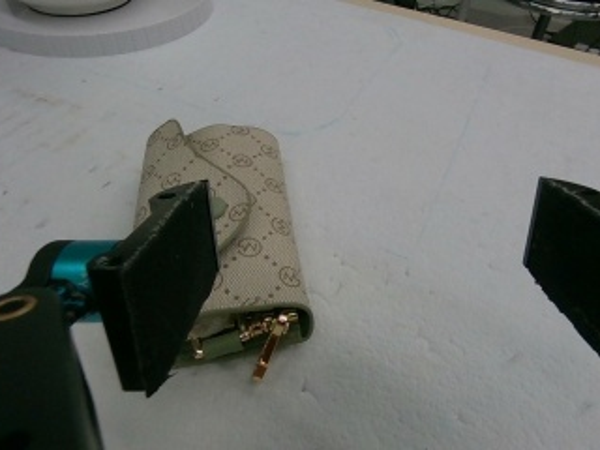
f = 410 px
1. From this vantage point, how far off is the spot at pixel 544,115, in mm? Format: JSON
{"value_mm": 251}
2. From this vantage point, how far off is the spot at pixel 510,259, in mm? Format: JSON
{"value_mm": 175}
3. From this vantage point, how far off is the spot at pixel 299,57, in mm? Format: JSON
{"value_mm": 297}
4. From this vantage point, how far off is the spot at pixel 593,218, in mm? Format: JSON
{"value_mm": 77}
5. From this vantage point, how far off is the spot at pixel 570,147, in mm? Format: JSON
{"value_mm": 229}
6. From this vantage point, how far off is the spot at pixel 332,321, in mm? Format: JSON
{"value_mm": 156}
